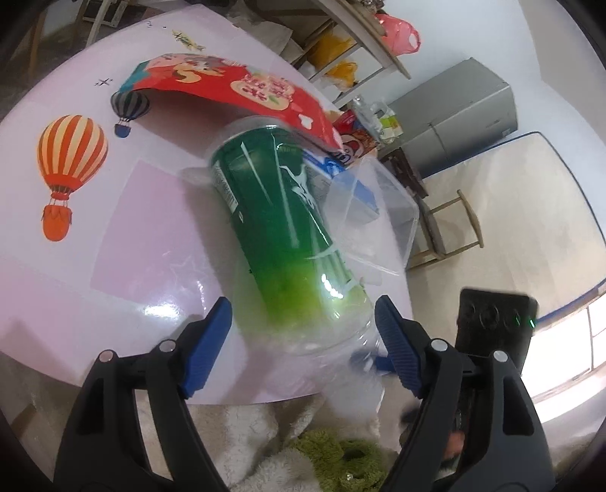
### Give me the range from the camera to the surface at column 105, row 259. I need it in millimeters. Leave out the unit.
97

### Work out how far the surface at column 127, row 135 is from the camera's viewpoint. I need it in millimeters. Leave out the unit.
126

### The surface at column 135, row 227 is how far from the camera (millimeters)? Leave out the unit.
118

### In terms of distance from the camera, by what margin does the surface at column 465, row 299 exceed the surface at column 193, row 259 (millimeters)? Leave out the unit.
48

